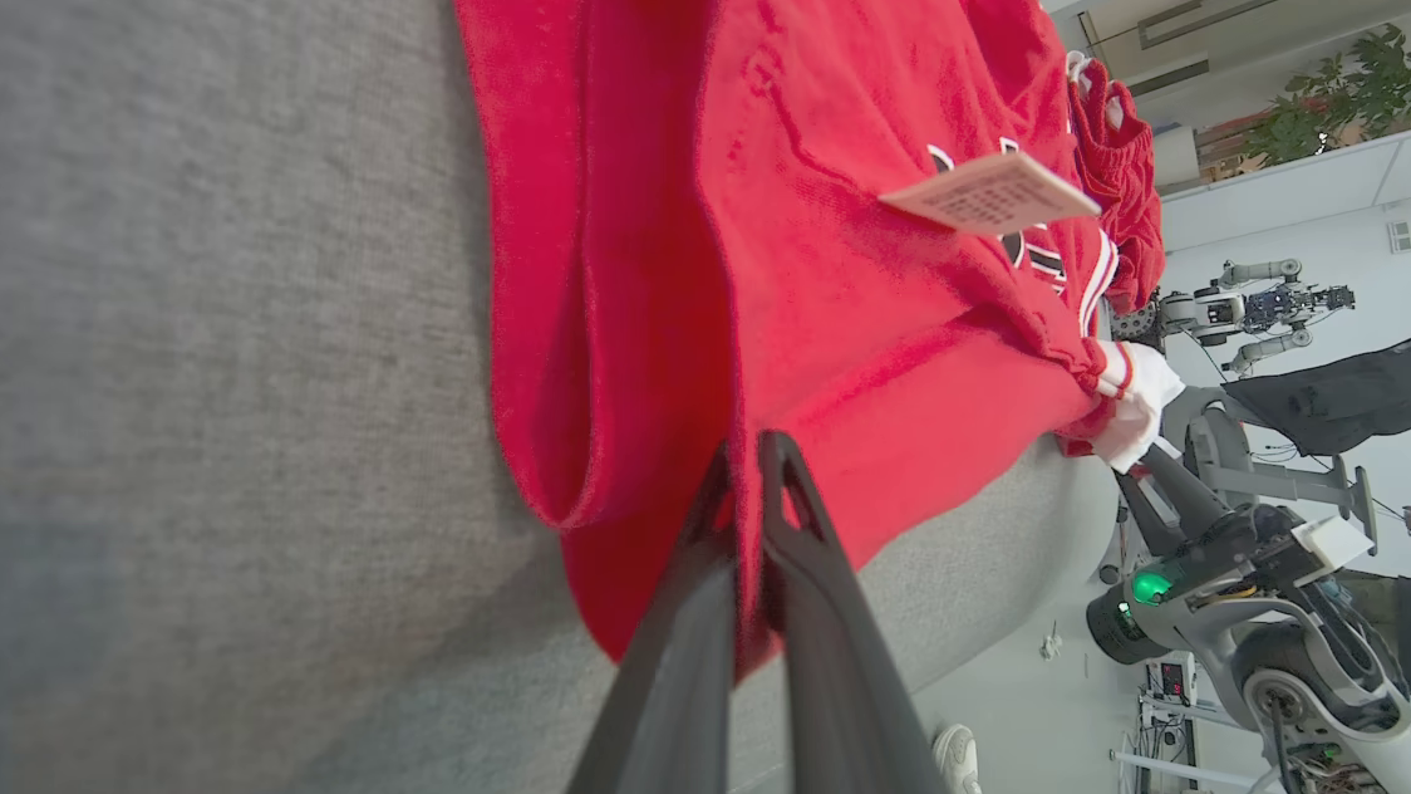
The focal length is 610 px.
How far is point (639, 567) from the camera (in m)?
0.105
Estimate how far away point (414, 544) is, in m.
0.081
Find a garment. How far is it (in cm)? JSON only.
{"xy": [1323, 407], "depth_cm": 146.3}
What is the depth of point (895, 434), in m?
0.158
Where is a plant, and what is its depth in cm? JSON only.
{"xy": [1363, 89], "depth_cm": 313.0}
